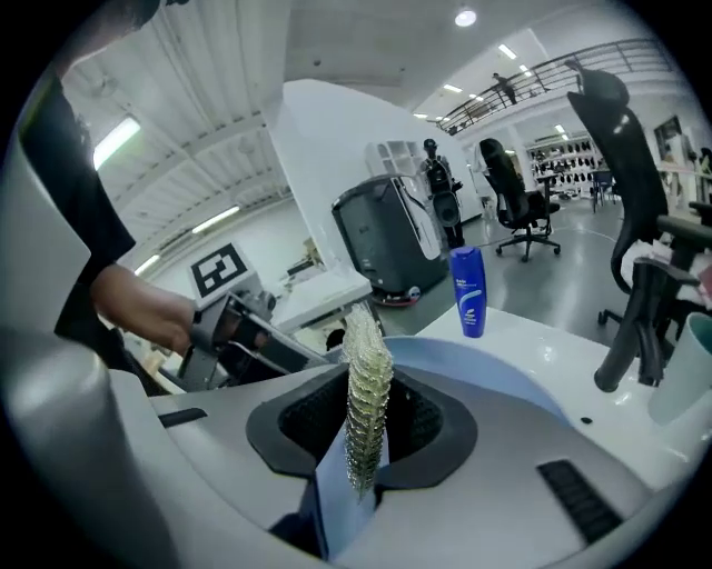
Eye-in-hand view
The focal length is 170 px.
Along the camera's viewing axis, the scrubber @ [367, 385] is 0.08m out.
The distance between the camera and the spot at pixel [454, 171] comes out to 2.93m.
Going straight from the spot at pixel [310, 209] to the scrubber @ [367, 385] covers 1.65m.
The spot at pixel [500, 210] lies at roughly 1.31m from the camera.
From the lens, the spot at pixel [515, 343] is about 0.23m away.
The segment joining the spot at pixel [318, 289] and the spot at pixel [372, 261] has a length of 0.61m.
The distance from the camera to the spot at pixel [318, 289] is 0.95m.
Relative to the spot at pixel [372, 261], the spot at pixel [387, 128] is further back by 0.87m.
